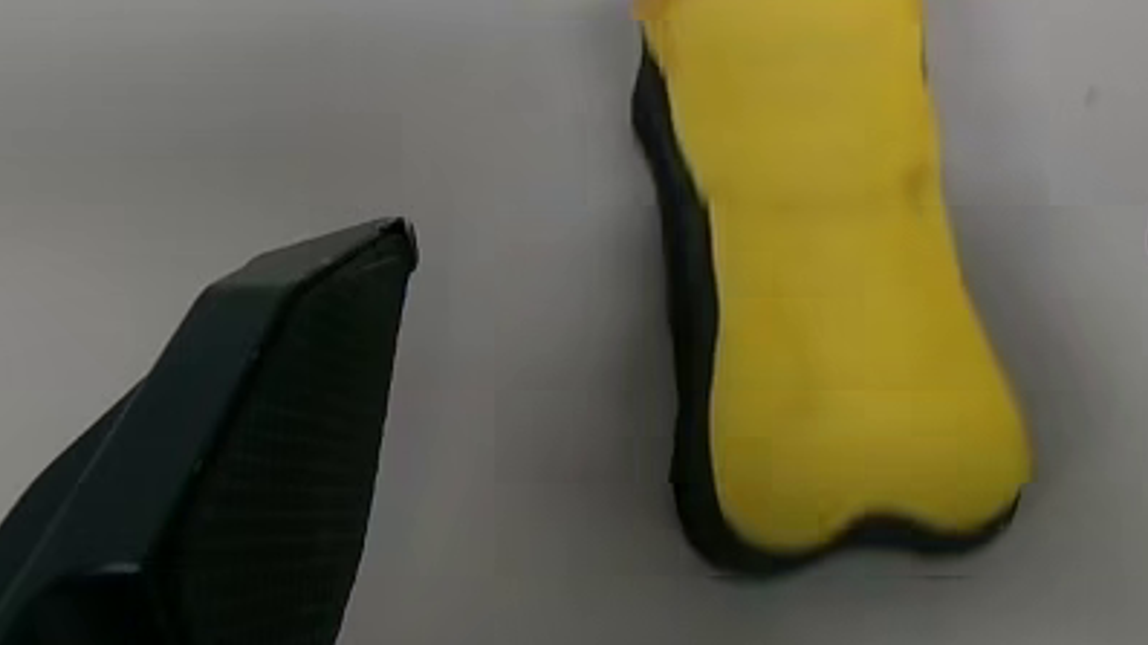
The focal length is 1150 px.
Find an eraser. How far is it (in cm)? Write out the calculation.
Position in the image: (828, 253)
Edge pixels: (667, 276), (956, 240)
Apparent span = √((956 − 667)² + (276 − 240)²) = 291 px
Physical span ≈ 3.7 cm
Depth = focal length × physical span ÷ apparent span = 1150 × 3.7 ÷ 291 = 14.6 cm
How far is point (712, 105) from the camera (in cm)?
14.8
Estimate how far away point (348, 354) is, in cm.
8.6
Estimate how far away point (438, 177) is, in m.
0.159
